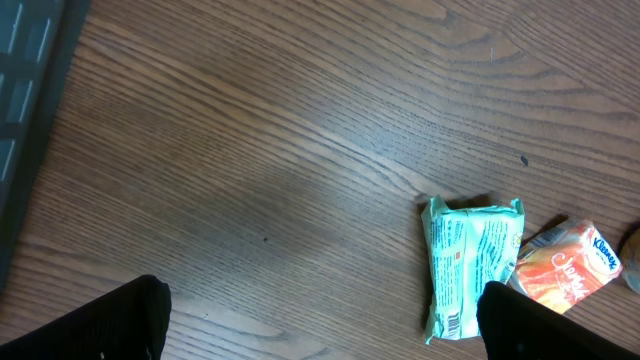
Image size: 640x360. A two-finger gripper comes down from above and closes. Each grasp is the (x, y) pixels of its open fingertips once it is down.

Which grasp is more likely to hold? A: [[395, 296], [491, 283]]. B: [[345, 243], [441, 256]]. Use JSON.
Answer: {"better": "A", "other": "finger_hits_object"}

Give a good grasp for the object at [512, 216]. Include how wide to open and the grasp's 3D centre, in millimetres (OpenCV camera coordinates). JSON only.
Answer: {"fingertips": [[395, 269], [485, 283]], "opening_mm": 79, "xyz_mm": [97, 77, 262]}

